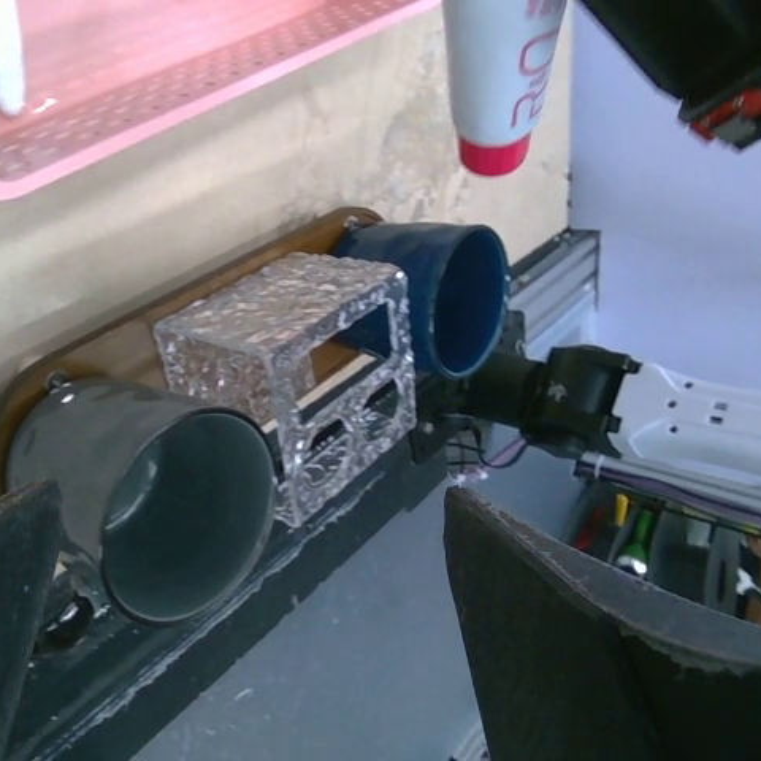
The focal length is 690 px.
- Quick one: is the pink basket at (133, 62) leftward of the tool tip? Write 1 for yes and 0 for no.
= 1
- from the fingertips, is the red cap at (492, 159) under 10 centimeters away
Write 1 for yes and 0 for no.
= 0
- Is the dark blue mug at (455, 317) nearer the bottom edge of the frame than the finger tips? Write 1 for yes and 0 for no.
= 0
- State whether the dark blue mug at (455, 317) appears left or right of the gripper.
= right
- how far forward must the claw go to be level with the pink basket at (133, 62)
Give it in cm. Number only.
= 25.6
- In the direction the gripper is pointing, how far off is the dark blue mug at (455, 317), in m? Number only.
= 0.245
